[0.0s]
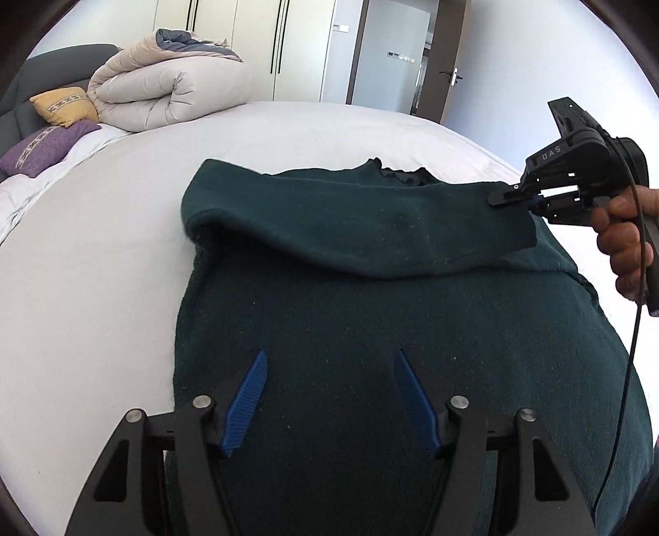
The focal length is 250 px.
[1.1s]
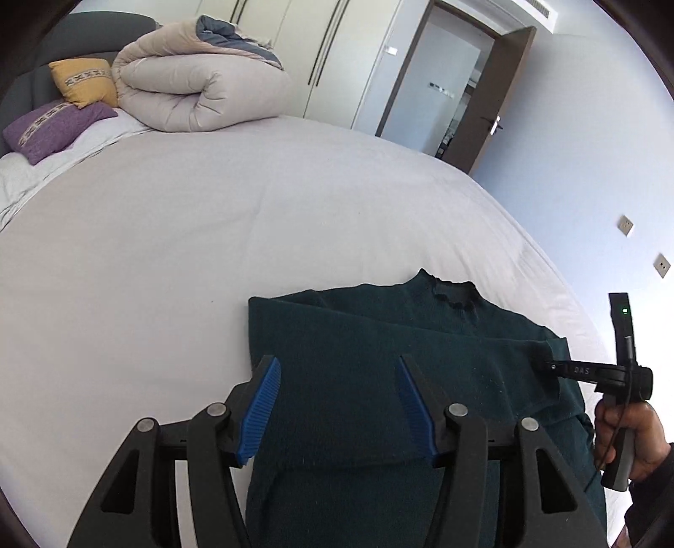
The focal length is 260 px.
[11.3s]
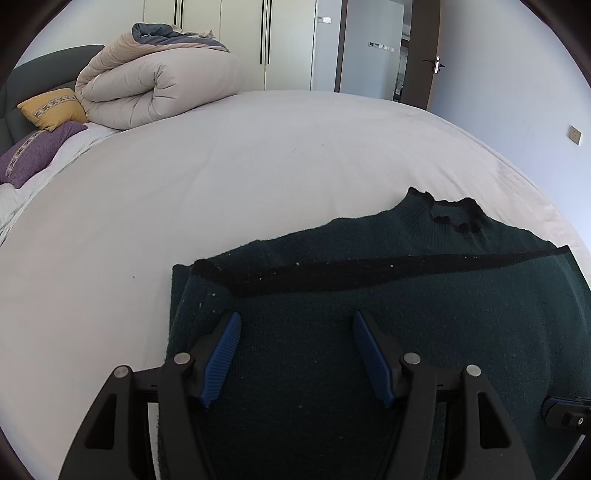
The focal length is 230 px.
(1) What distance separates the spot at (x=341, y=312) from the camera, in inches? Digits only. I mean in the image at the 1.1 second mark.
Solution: 9.4
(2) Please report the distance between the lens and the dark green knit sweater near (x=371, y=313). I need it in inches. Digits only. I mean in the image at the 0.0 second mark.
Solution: 6.0
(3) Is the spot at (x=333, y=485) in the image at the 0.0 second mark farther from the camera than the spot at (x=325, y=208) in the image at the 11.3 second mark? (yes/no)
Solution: No
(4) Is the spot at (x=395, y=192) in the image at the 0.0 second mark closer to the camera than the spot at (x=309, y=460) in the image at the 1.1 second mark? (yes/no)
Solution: No
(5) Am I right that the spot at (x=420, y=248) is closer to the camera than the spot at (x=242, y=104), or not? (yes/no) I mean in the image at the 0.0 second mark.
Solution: Yes
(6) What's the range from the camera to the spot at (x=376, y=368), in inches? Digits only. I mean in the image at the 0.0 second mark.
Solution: 5.0
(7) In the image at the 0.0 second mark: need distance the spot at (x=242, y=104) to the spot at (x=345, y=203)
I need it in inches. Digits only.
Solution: 44.0
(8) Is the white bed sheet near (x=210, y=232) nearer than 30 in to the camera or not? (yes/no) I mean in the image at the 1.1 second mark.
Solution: Yes
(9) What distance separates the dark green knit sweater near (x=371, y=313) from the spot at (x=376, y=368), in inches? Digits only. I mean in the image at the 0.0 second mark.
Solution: 1.4
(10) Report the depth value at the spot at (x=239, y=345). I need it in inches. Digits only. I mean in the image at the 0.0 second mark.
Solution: 5.1
